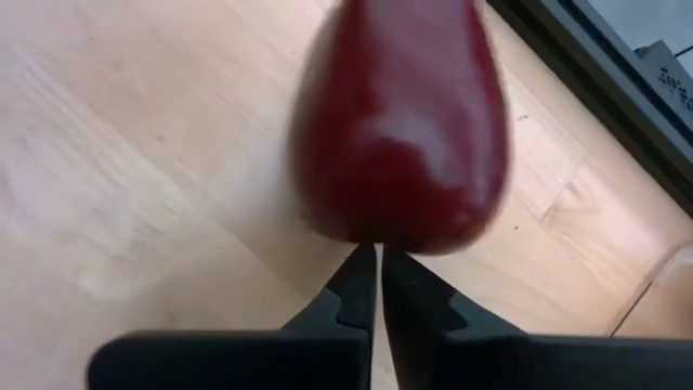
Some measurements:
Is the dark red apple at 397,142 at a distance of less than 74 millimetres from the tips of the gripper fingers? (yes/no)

Yes

